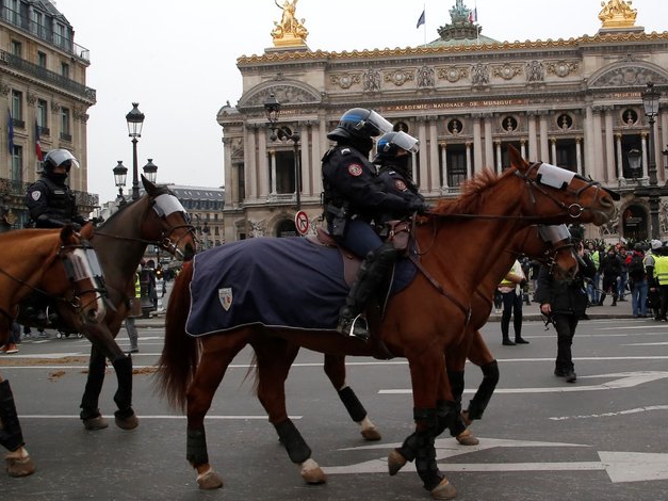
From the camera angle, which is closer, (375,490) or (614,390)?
(375,490)

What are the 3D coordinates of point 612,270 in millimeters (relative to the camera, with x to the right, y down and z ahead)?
(8505, 610, 24534)

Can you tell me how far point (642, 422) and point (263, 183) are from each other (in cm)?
6173

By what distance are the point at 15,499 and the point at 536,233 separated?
4.51 meters

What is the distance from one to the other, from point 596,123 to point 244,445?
6119cm

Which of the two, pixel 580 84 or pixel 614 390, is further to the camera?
pixel 580 84

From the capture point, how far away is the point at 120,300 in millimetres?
8660

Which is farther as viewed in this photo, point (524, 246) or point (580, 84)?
point (580, 84)

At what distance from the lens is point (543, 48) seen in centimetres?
6466

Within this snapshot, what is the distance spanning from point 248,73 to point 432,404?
6519 centimetres

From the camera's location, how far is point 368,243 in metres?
5.91

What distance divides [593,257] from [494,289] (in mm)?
21535

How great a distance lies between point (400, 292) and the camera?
5739mm

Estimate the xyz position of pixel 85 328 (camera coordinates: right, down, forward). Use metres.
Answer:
(-2.24, 0.71, 7.66)

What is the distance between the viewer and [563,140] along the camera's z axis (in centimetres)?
6563

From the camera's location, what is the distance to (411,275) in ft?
18.9

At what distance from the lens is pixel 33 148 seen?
4675 cm

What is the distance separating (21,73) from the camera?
45512 millimetres

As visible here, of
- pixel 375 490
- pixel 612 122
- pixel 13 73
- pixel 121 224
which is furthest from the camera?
pixel 612 122

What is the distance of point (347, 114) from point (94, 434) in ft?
13.5

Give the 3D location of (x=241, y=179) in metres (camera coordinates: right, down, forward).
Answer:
(-8.17, -6.31, 73.35)

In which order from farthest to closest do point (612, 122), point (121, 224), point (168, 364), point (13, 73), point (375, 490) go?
point (612, 122) → point (13, 73) → point (121, 224) → point (168, 364) → point (375, 490)

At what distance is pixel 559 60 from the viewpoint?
213ft
